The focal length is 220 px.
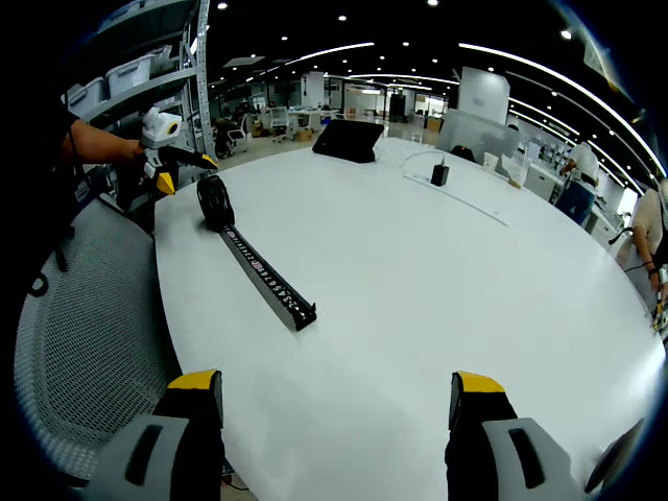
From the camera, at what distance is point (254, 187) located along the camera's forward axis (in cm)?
45.4

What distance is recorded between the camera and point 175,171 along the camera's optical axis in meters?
0.304

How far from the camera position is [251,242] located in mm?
304

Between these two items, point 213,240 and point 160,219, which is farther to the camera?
point 160,219

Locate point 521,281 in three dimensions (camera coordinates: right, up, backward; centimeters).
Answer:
(28.4, -2.6, -25.1)

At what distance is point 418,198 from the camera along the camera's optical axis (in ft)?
1.365

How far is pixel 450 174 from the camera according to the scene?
559mm

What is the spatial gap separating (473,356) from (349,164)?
0.542 m

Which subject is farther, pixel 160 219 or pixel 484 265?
pixel 160 219

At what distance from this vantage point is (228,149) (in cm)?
330.0

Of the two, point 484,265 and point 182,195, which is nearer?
point 484,265

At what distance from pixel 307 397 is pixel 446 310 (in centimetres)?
16.9

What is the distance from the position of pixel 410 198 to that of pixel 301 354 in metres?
0.359

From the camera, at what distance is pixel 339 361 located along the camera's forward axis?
0.597 feet

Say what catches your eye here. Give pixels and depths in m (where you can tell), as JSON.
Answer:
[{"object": "blade", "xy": [266, 276], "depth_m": 0.246}, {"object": "case", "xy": [214, 199], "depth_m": 0.313}, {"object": "mesh chair", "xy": [85, 346]}]

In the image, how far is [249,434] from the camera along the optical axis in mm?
127

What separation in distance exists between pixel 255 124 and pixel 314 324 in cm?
509.6

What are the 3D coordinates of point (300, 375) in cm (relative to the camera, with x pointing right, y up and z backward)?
(-3.1, -9.5, -17.1)
